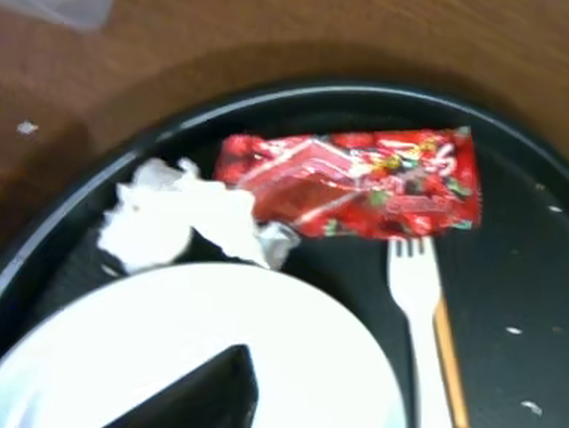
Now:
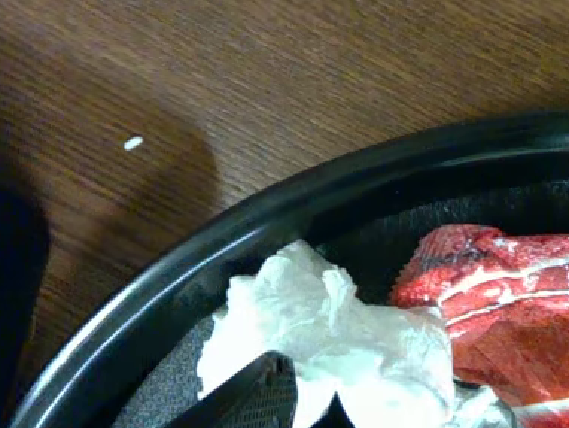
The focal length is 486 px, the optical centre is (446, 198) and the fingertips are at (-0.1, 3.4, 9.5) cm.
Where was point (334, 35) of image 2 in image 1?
[157, 59]
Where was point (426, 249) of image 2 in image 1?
[225, 154]
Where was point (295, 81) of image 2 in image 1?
[135, 84]
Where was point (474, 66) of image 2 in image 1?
[237, 68]
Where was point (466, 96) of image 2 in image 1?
[234, 82]
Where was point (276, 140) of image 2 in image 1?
[126, 116]
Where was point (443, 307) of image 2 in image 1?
[243, 186]
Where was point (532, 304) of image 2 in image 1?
[287, 177]
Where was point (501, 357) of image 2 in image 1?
[277, 204]
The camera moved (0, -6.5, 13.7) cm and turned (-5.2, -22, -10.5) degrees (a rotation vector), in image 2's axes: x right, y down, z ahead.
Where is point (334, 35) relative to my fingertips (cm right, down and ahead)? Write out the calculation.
Match in image 1: (157, 59)
Lens distortion: too large to triangulate
Depth by eye ≈ 12.7 cm
Right of the camera = (x - centre x) * depth / focal length = (334 - 446) * 12.7 / 486 = -2.9 cm
Down from the camera = (y - centre y) * depth / focal length = (35 - 198) * 12.7 / 486 = -4.3 cm
From the fingertips = (right, down, depth) - fingertips = (-2.9, -4.3, 12.7) - (-0.1, 3.4, 9.5) = (-2.8, -7.7, 3.2) cm
Between the fingers? no
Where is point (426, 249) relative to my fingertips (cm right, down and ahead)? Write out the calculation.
Match in image 1: (225, 154)
Lens distortion: small
Corrected for the turn = (225, 154) rotated by (5.2, 22, 10.5) degrees = (437, 94)
Shift in y = 94 - 249 = -155 px
Pixels from centre = 94 - 198 = -104 px
Depth = (focal length * move down - pixels from centre * move ahead) / shift = (486 * (-6.5) - (-104) * 13.7) / (-155) = (-3159 - (-1424.8)) / (-155) = -1734.2 / (-155) = 11.2 cm
Right of the camera = (x - centre x) * depth / focal length = (426 - 446) * 11.2 / 486 = -0.5 cm
Down from the camera = (y - centre y) * depth / focal length = (249 - 198) * 11.2 / 486 = 1.2 cm
From the fingertips = (right, down, depth) - fingertips = (-0.5, 1.2, 11.2) - (-0.1, 3.4, 9.5) = (-0.4, -2.2, 1.7) cm
Between the fingers? no
